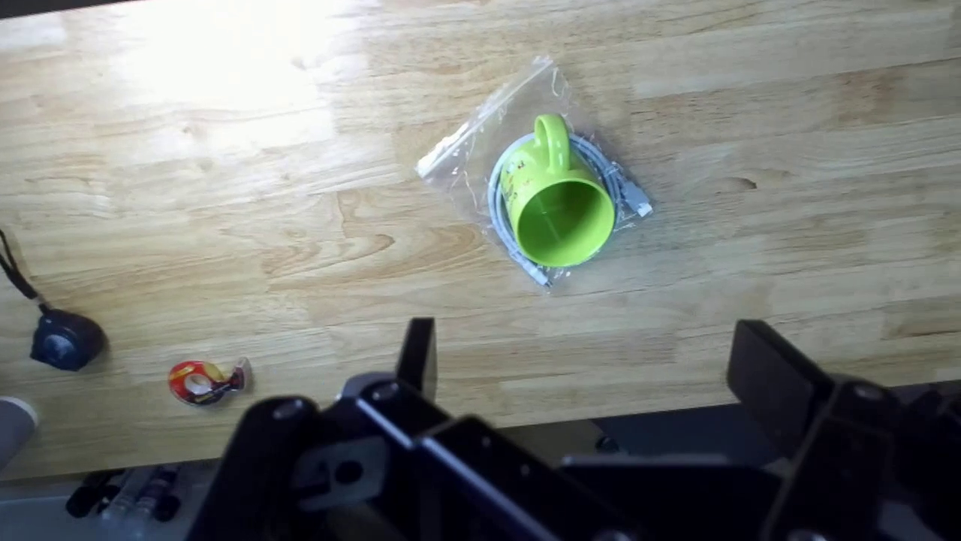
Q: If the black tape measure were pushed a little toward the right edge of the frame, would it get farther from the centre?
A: no
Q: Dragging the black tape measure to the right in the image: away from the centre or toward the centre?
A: toward the centre
